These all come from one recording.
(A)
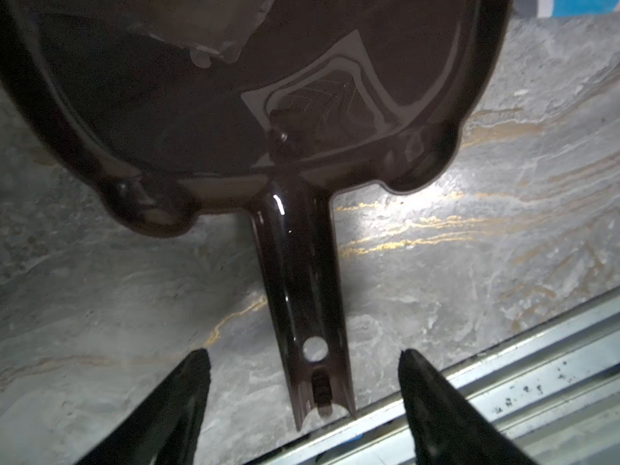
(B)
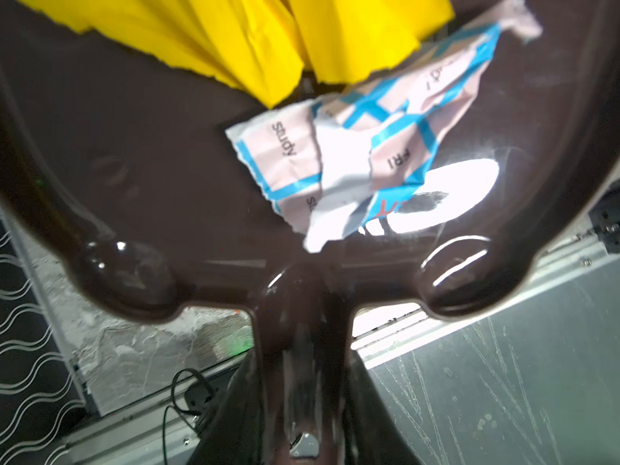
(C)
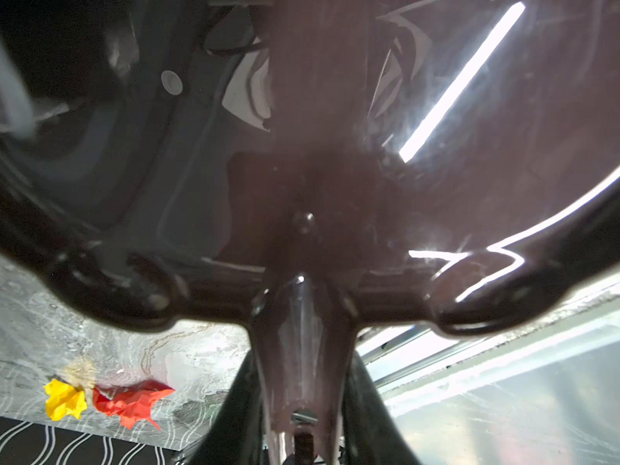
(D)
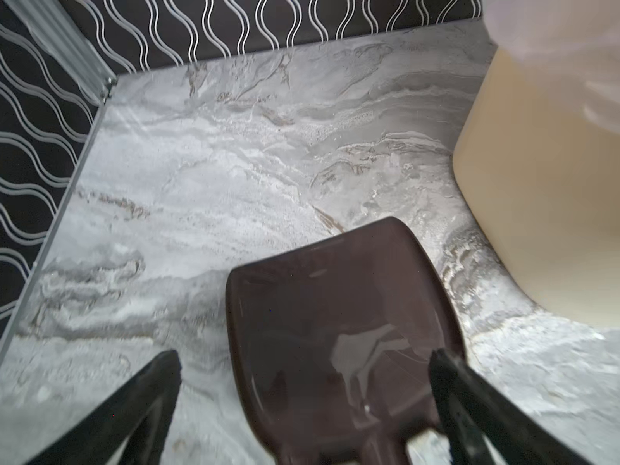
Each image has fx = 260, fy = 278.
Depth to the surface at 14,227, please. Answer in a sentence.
The distance from the camera to the surface at 14,227 is 27.9 centimeters.
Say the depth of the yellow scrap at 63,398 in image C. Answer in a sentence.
The yellow scrap at 63,398 in image C sits 24.1 centimeters from the camera.
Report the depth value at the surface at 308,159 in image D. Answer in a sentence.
From where the picture was taken, the surface at 308,159 in image D is about 28.8 centimeters away.
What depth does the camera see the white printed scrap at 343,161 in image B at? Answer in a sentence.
Measured from the camera, the white printed scrap at 343,161 in image B is 6.9 centimeters away.
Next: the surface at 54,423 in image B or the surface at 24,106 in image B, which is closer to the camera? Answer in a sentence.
Measured from the camera, the closer of the surface at 54,423 in image B and the surface at 24,106 in image B is the surface at 24,106 in image B.
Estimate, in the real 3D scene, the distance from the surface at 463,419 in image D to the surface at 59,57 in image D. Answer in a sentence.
The straight-line distance between the surface at 463,419 in image D and the surface at 59,57 in image D is 57.7 centimeters.
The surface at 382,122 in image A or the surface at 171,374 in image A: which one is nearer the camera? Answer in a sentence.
Between the surface at 382,122 in image A and the surface at 171,374 in image A, the lens is nearest to the surface at 171,374 in image A.
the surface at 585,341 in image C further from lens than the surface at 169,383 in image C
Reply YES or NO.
NO
